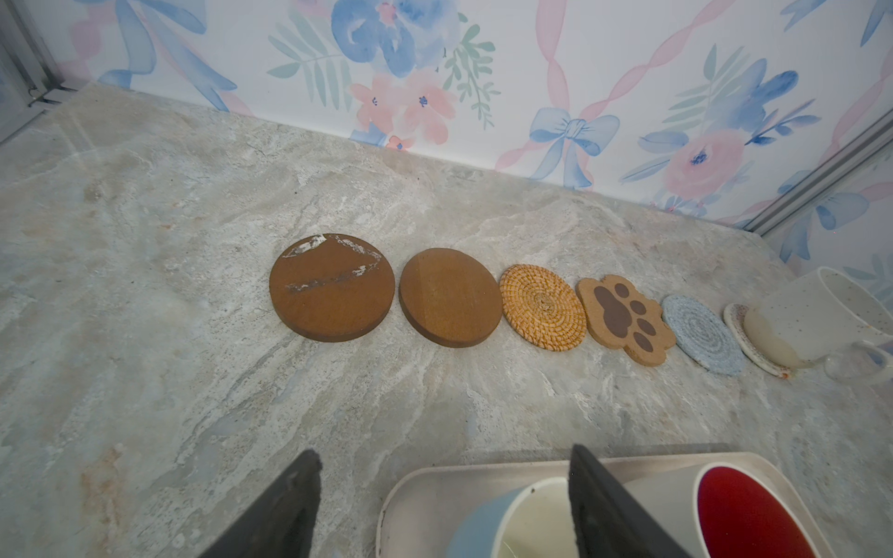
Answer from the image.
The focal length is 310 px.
> pointing at the tray near (432, 498): required horizontal and vertical move
No need to be exact.
left 0.00 m / down 0.13 m
> How far ahead, along the approach direction, is the tray near (432, 498) from the gripper fingers? No need to be exact.
0.07 m
